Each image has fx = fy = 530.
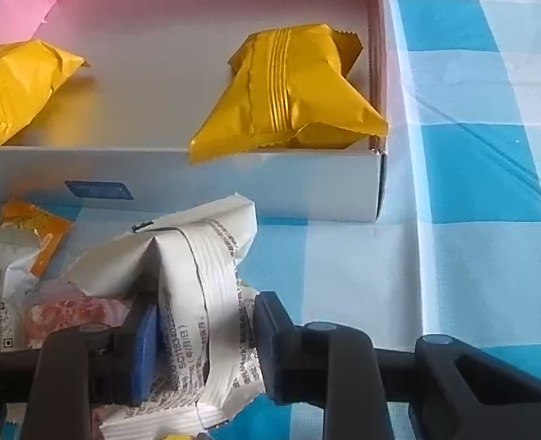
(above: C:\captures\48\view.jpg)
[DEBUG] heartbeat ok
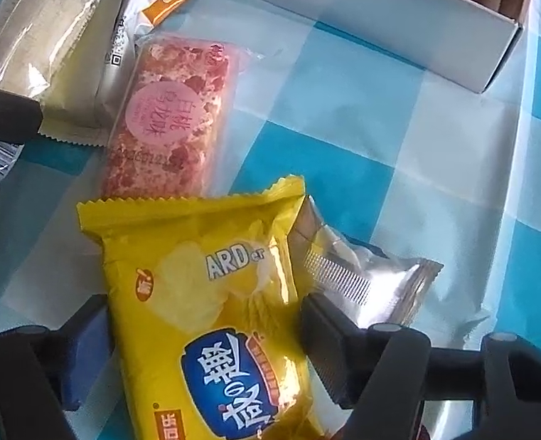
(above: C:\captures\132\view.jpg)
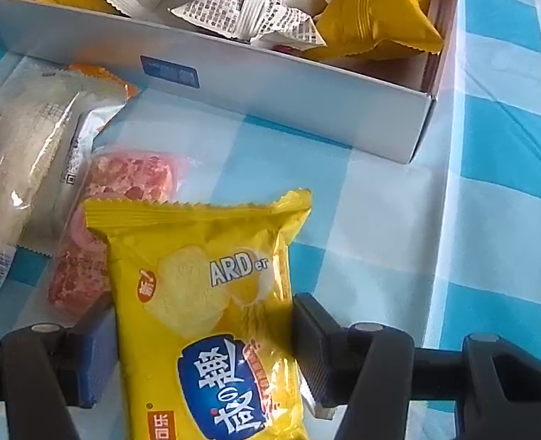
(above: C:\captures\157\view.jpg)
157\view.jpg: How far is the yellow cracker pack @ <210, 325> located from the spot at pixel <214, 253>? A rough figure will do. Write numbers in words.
two centimetres
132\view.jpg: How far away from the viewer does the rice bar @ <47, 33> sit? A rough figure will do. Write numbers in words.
nineteen centimetres
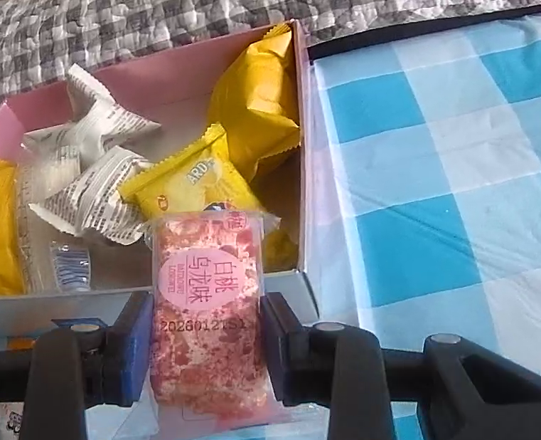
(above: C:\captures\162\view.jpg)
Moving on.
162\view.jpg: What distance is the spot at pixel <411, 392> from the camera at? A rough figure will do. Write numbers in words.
nine centimetres
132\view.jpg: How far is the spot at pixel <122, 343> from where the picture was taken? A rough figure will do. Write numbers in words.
fourteen centimetres
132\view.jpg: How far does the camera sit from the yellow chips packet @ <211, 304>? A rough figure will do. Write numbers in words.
fourteen centimetres
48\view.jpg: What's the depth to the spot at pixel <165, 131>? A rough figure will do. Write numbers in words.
twenty-seven centimetres
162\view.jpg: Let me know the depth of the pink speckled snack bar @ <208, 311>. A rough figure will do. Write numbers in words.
thirteen centimetres
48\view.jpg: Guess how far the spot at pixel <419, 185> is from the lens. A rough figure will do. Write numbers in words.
twenty-three centimetres
